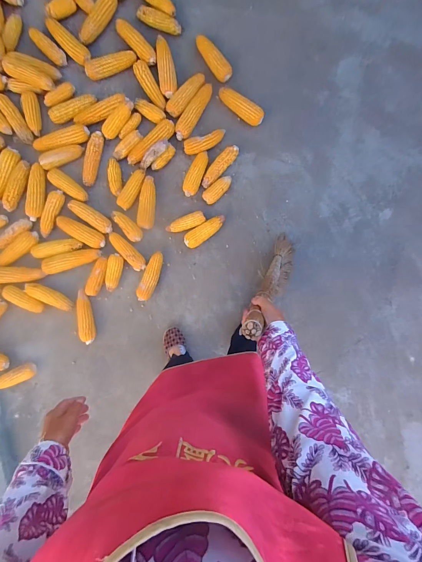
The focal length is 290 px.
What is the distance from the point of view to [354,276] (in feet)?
3.88

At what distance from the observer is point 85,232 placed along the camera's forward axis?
1121mm

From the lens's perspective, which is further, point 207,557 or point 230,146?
point 230,146

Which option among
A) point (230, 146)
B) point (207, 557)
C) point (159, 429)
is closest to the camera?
point (207, 557)

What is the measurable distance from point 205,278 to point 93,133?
0.71 meters

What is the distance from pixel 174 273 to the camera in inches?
45.69

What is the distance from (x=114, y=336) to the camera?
116.7cm

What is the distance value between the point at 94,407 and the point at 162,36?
1.51 m

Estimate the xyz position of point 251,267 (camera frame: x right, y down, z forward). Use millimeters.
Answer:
(168, -54, 1173)

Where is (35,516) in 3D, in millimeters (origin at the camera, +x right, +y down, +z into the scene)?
(-220, 296, 359)

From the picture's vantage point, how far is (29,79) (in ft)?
3.46

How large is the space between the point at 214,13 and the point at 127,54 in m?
0.37

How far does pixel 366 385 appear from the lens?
120.1cm

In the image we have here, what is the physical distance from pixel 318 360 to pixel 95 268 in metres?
0.97

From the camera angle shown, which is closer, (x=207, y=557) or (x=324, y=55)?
(x=207, y=557)

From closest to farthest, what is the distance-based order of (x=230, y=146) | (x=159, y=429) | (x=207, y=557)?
1. (x=207, y=557)
2. (x=159, y=429)
3. (x=230, y=146)

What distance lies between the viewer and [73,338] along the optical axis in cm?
116.5

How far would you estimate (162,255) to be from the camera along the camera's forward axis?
1.14m

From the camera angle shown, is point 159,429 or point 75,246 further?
point 75,246

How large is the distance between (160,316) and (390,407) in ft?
3.42

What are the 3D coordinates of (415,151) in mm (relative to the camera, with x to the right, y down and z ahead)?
(854, -541, 1193)

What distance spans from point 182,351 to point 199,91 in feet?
3.34

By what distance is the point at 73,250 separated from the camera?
111.9 cm
